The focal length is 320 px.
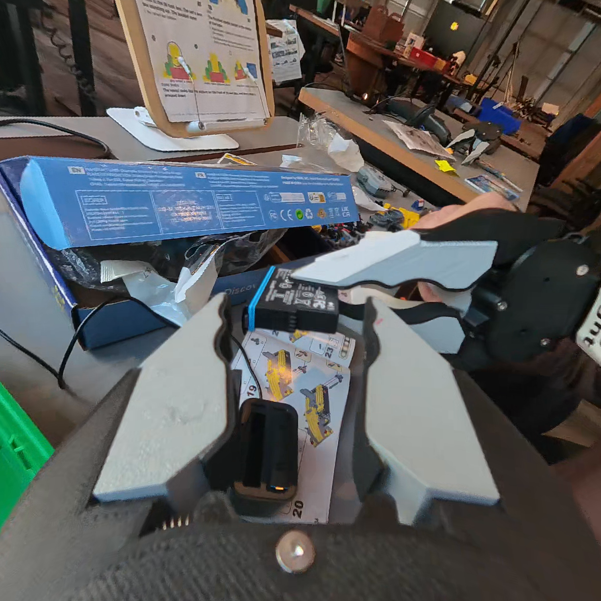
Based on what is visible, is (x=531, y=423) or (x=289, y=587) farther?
(x=531, y=423)

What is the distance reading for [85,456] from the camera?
0.065 m

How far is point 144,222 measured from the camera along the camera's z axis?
239mm

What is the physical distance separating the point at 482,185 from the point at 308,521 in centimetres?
100.9

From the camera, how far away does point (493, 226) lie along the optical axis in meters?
0.158

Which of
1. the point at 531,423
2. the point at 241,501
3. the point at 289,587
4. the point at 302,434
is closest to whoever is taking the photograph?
the point at 289,587

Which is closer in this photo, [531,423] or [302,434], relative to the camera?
[302,434]

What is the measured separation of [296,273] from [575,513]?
128 millimetres

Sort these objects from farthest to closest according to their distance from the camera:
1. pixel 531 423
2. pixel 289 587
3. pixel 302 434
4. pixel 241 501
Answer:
pixel 531 423
pixel 302 434
pixel 241 501
pixel 289 587

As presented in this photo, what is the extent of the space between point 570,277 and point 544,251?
2.5 centimetres

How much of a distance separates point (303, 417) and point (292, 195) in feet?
0.742

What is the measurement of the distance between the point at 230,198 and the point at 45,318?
208 mm

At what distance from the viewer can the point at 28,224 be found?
298mm

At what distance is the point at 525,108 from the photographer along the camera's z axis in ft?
15.772

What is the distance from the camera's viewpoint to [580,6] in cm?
540.6

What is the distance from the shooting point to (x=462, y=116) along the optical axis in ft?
9.304

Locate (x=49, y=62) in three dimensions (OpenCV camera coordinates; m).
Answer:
(-1.729, -1.620, 2.365)

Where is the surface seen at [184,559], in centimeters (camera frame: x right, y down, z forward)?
(-1.8, 4.0, 4.5)

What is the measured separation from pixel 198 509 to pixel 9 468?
25.0 centimetres

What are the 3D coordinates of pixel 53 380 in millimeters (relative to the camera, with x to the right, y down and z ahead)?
(-206, 69, 262)

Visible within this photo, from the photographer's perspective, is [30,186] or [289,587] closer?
[289,587]

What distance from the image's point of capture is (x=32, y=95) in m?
1.708

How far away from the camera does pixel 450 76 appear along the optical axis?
5.098 metres
